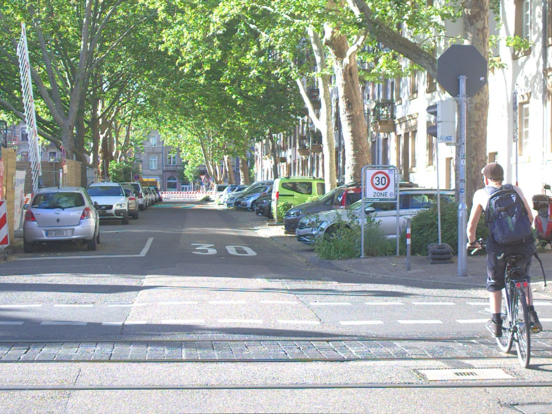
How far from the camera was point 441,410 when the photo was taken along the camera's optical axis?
8464mm

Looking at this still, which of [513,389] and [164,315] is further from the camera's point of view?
[164,315]

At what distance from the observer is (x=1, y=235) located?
2770 cm

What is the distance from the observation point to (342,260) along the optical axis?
2310cm

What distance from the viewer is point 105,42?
71134mm

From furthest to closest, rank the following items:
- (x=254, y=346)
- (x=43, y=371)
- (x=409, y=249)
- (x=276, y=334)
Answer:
(x=409, y=249) > (x=276, y=334) > (x=254, y=346) > (x=43, y=371)

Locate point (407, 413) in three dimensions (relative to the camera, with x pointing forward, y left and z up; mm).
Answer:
(8334, -923, -1444)

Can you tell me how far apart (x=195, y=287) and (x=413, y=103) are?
123 feet

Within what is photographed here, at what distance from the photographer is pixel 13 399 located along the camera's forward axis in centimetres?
870

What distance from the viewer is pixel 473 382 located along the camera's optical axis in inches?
382

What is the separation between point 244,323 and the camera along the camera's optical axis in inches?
537

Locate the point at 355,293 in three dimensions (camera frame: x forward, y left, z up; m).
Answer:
(17.54, -1.18, -1.27)

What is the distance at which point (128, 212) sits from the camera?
143 feet

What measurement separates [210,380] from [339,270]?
1289 cm

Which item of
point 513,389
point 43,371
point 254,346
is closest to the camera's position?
point 513,389

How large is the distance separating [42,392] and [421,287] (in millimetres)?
10888

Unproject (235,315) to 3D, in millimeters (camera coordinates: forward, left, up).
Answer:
(14357, 497, -1309)

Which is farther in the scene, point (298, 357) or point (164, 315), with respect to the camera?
point (164, 315)

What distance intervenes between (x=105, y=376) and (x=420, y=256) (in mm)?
12557

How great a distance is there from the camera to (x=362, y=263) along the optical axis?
22758 mm

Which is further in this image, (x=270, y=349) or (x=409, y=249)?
(x=409, y=249)

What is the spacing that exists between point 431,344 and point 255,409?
4156 millimetres

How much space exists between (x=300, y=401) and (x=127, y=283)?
10.5 m
